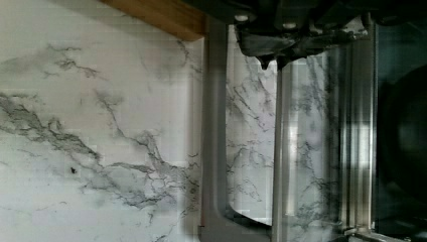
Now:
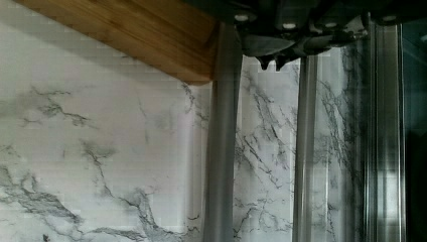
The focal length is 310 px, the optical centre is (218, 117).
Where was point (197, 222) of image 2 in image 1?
[197, 159]
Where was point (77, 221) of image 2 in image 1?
[97, 157]
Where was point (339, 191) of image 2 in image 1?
[318, 134]
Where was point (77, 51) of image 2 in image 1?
[84, 12]
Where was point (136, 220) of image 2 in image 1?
[146, 156]
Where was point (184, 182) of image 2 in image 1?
[184, 126]
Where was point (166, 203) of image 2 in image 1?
[169, 143]
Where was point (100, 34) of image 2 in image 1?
out of view
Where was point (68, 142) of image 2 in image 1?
[84, 92]
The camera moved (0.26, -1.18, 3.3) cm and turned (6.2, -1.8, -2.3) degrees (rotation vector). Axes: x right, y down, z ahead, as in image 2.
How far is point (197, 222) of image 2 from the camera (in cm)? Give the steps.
In image 1: (197, 159)
Lens distortion: small
Corrected for the turn = (197, 159) rotated by (-6.2, 1.8, 2.3) degrees = (204, 193)
Disparity in y = 193 - 222 = -29 px
Pixels from centre = 193 - 117 = 76 px
Depth = (focal length * move down - pixels from centre * move ahead) / disparity = (310 * (-1.18) - 76 * 3.3) / (-29) = (-365.8 - 250.8) / (-29) = -616.6 / (-29) = 21.3 cm
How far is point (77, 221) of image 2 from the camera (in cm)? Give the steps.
In image 1: (97, 157)
Lens distortion: small
Corrected for the turn = (97, 157) rotated by (-6.2, 1.8, 2.3) degrees = (104, 186)
Disparity in y = 186 - 221 = -35 px
Pixels from centre = 186 - 117 = 69 px
Depth = (focal length * move down - pixels from centre * move ahead) / disparity = (310 * (-1.18) - 69 * 3.3) / (-35) = (-365.8 - 227.7) / (-35) = -593.5 / (-35) = 17.0 cm
